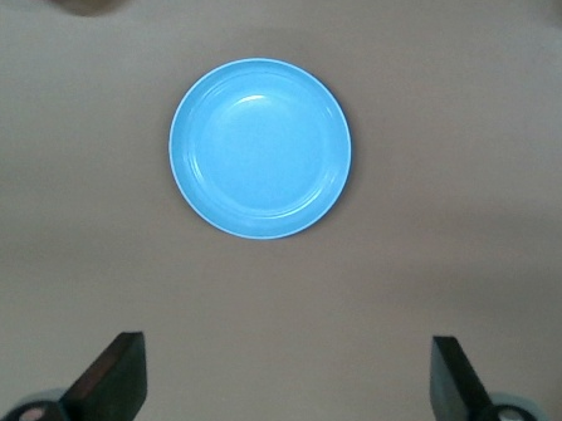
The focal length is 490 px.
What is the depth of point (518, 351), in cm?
58.3
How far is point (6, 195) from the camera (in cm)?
56.8
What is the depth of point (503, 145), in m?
0.546
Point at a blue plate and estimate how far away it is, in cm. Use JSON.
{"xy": [259, 146], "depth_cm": 54.7}
